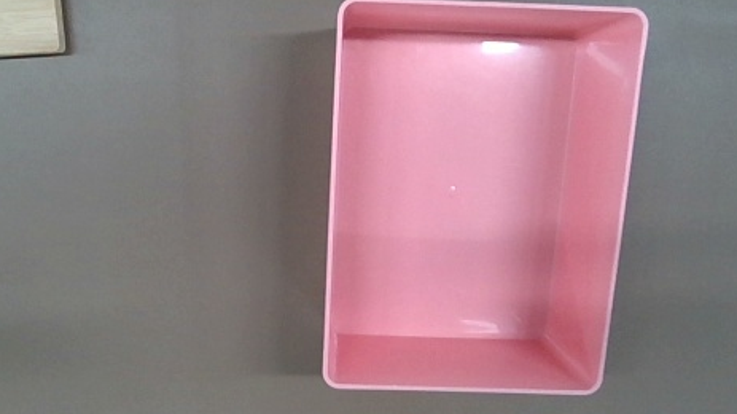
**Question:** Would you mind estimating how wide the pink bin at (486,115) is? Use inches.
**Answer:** 10.0 in

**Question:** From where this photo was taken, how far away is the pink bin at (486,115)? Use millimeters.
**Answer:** 582 mm

